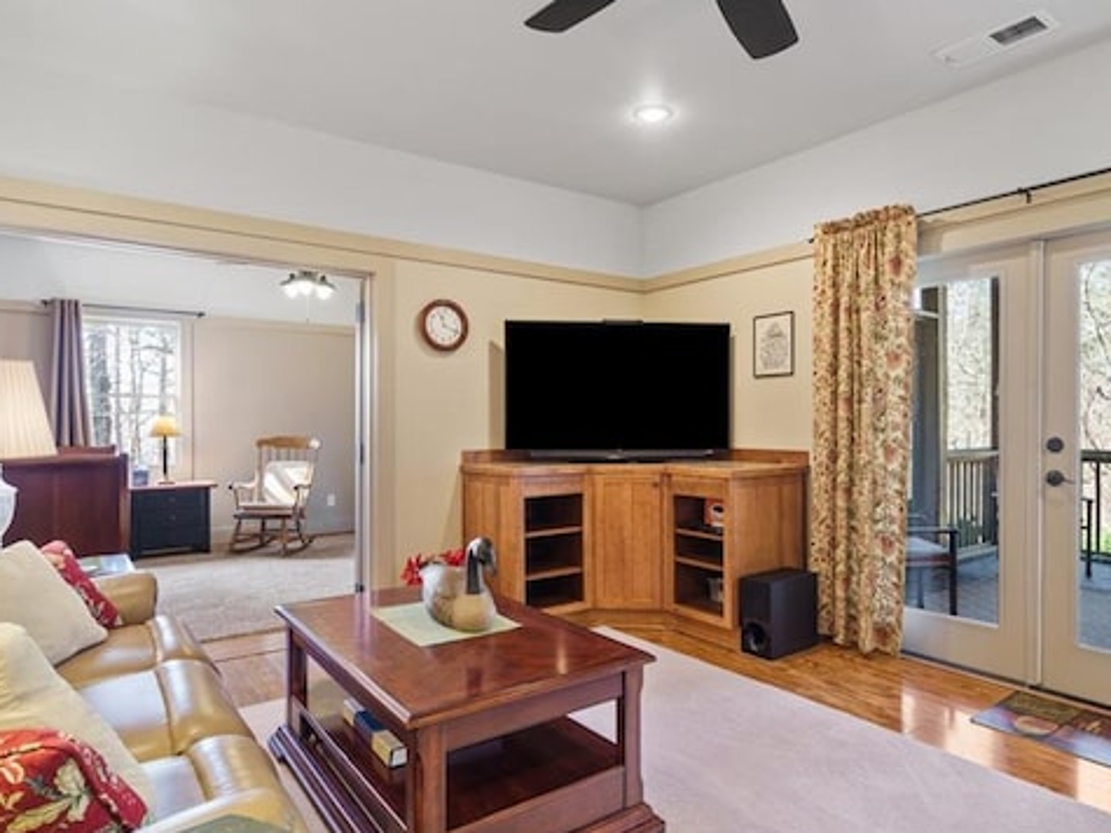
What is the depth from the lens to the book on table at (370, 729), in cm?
208.0
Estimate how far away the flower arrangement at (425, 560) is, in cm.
250.6
